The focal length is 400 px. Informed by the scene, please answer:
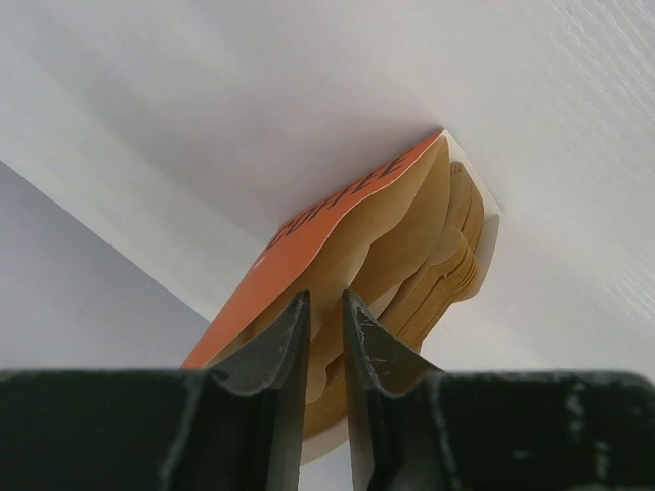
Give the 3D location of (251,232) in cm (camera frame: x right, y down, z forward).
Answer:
(-5.3, -1.1, 26.5)

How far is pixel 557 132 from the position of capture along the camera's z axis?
0.537 ft

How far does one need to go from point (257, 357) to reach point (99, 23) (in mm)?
214

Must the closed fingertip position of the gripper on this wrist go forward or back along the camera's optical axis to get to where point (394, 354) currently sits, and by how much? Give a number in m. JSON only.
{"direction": "back", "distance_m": 0.063}

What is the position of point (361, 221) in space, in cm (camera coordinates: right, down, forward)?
(1.2, -1.1, 15.8)

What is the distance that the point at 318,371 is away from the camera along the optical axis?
154mm

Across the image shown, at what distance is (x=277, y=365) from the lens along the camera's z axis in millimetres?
79

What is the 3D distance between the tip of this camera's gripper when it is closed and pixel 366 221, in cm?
3.4

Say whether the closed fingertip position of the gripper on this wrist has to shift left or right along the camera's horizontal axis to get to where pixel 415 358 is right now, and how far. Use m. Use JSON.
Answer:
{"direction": "right", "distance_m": 0.019}

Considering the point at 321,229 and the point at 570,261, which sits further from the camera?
the point at 570,261

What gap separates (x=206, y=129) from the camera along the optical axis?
22.6 centimetres

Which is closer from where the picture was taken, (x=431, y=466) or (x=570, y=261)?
(x=431, y=466)

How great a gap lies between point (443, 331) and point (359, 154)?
0.131 meters

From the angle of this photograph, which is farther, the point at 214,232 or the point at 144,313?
the point at 144,313

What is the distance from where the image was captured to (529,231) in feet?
0.641

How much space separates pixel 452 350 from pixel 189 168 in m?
0.208

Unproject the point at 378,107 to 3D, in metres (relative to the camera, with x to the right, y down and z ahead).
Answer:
(0.022, -0.065, 0.184)

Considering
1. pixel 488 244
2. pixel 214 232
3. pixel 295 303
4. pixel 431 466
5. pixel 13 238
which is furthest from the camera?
pixel 13 238

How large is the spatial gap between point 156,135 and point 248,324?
0.160m

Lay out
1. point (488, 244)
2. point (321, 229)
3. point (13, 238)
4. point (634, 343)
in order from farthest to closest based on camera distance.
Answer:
1. point (13, 238)
2. point (634, 343)
3. point (488, 244)
4. point (321, 229)

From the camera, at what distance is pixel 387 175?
167 millimetres

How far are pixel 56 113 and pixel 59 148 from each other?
0.031m

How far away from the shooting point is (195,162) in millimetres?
244

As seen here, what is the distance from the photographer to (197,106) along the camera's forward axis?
0.218 meters

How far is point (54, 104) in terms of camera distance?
0.255m

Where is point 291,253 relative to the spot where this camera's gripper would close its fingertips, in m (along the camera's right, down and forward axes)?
(-0.015, -0.016, 0.022)
